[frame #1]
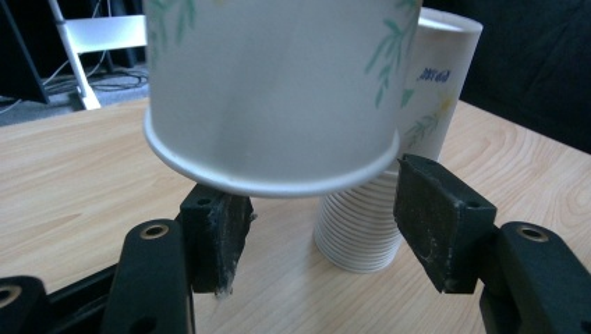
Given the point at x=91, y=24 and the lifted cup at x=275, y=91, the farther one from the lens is the point at x=91, y=24.
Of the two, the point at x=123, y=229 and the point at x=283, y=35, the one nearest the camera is the point at x=283, y=35.
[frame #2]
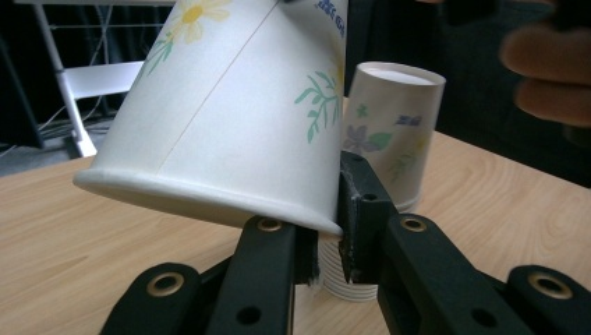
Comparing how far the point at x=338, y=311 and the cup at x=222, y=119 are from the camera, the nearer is the cup at x=222, y=119.
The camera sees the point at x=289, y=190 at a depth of 75 millimeters.
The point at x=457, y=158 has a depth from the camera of 487 millimeters.
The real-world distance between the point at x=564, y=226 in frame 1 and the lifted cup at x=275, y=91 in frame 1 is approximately 364 millimeters.
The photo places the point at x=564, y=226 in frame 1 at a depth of 301 millimeters.
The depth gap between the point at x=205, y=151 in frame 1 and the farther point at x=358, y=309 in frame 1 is 130 millimeters.
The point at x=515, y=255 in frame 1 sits 61 millimeters from the camera.
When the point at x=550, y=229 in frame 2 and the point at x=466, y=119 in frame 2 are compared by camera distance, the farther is the point at x=466, y=119 in frame 2.
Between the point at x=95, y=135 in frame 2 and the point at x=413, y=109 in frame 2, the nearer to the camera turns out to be the point at x=413, y=109 in frame 2.
